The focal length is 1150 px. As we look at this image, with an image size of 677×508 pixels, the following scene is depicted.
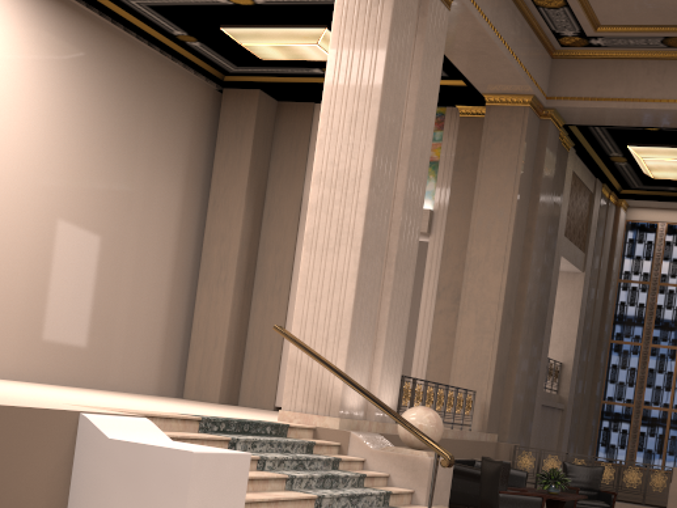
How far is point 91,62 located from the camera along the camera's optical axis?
1744 cm

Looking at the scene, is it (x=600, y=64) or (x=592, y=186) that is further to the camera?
(x=592, y=186)

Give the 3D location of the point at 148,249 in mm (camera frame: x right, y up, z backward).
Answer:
(-3071, 54, -19003)

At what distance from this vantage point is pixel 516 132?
59.8 feet

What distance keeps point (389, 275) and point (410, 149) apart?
4.88 feet

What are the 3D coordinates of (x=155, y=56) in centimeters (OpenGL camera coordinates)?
(-288, 306, -1893)

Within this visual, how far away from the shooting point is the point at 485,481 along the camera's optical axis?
13414 mm

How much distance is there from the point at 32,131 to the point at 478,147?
708 centimetres

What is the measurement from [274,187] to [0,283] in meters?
6.06

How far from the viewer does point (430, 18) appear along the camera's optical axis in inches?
552

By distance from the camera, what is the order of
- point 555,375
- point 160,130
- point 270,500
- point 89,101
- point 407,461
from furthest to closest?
point 555,375
point 160,130
point 89,101
point 407,461
point 270,500

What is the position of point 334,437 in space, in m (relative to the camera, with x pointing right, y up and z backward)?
(-0.05, -1.98, -12.34)

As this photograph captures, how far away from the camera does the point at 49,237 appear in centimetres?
1672

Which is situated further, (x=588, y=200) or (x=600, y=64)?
(x=588, y=200)

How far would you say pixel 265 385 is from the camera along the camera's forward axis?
20.0 meters

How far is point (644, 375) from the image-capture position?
2460 cm

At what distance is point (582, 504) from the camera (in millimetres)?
16030

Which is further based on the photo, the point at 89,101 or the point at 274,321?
the point at 274,321

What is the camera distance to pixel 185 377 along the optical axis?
66.4ft

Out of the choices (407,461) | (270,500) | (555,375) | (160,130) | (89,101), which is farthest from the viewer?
(555,375)

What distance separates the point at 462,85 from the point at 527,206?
2.13m

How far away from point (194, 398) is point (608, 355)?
992cm

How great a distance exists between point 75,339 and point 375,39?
23.4ft
